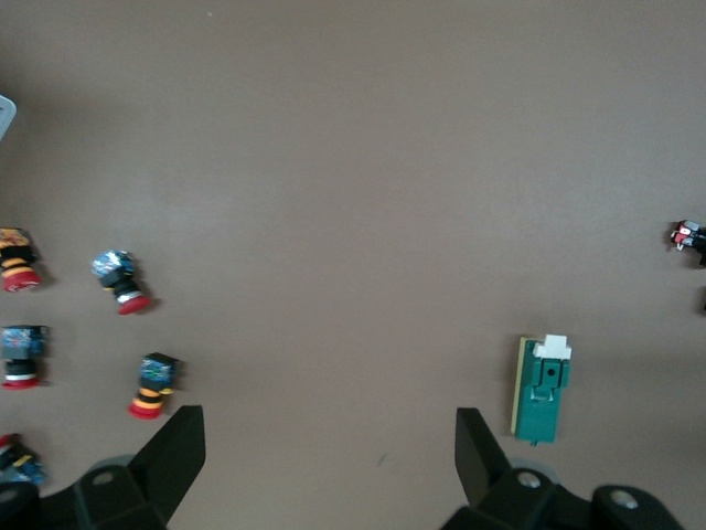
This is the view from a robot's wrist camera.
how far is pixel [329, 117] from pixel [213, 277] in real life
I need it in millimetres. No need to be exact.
Approximately 248 mm.
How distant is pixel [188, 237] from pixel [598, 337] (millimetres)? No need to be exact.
Approximately 531 mm.
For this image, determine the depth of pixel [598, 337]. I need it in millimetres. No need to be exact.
Approximately 530 mm.
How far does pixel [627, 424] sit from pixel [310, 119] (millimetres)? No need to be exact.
Approximately 550 mm.
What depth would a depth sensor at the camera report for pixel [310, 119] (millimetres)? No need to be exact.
Approximately 531 mm.
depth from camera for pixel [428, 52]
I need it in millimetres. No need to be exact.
Approximately 523 mm.
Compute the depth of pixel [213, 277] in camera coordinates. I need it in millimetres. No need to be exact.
Approximately 543 mm.
